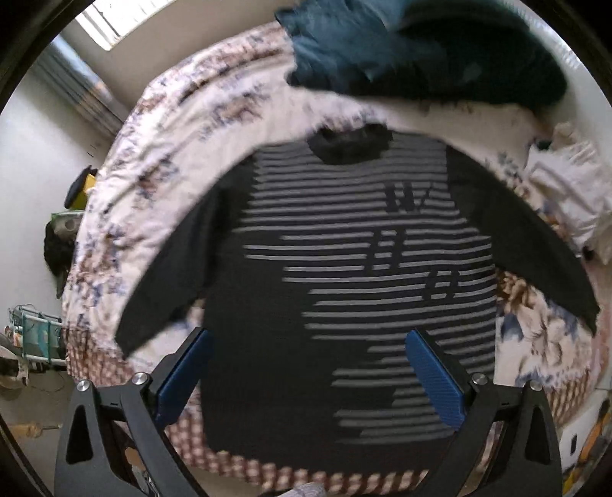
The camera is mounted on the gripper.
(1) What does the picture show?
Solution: A dark long-sleeved top with light stripes is laid out flat on a floral bed cover, with two gripper fingers in the foreground.
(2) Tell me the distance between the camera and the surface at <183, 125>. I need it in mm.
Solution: 606
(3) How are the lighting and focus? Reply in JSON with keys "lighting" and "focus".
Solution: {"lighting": "indoor, with a bright patch at the top left", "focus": "slightly soft"}
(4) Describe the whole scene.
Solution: A black long-sleeved top with grey stripes is spread out on a bed with a floral cover. A dark teal bundle of fabric lies at the far end, and a whitish crumpled item sits on the right. Two black gripper fingers with blue pads reach in from the bottom, and various items are visible on the left beside the bed.
